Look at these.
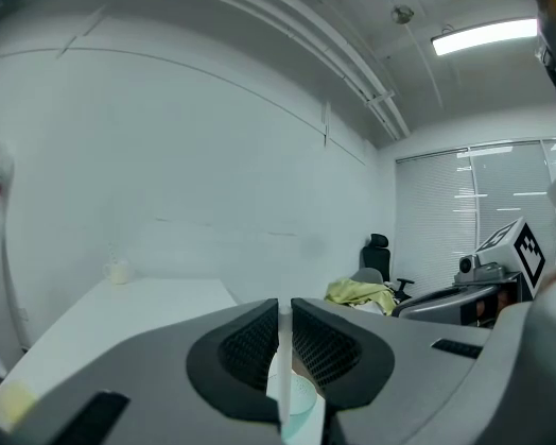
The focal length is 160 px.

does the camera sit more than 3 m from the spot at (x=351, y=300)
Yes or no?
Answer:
no
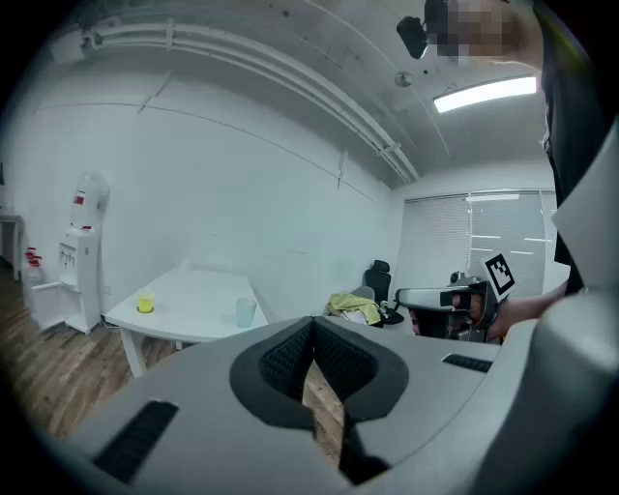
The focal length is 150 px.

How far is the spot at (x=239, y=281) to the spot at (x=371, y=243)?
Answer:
Approximately 1.98 m.
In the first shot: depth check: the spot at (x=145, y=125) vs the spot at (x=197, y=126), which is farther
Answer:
the spot at (x=197, y=126)
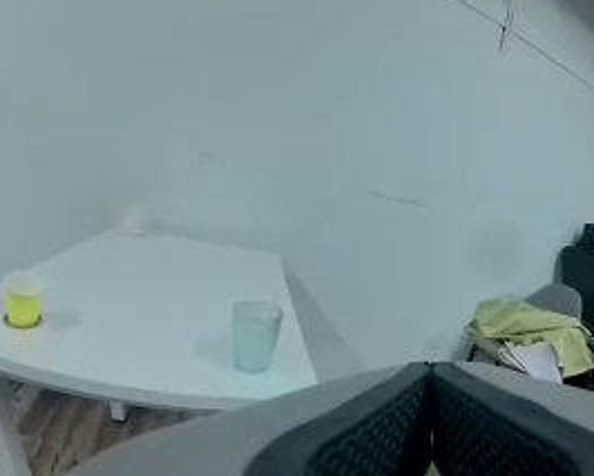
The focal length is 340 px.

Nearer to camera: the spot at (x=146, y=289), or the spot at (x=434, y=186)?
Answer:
The spot at (x=146, y=289), it seems.
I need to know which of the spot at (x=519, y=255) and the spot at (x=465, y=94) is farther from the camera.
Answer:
The spot at (x=519, y=255), it's more distant.
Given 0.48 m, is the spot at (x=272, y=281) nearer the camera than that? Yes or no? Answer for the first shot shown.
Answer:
no
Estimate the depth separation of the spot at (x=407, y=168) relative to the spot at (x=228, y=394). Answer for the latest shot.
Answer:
0.96 m, approximately.
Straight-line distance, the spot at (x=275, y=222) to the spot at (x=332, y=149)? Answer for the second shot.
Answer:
They're about 1.29 m apart.
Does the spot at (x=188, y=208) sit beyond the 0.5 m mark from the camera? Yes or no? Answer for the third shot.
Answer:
yes
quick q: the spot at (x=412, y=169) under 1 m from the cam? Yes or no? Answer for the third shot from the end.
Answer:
no
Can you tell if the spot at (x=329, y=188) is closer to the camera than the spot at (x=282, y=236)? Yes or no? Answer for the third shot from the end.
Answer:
no
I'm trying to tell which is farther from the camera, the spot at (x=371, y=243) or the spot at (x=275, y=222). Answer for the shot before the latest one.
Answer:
the spot at (x=371, y=243)
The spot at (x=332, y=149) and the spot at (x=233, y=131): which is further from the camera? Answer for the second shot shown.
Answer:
The spot at (x=332, y=149), I'd say.
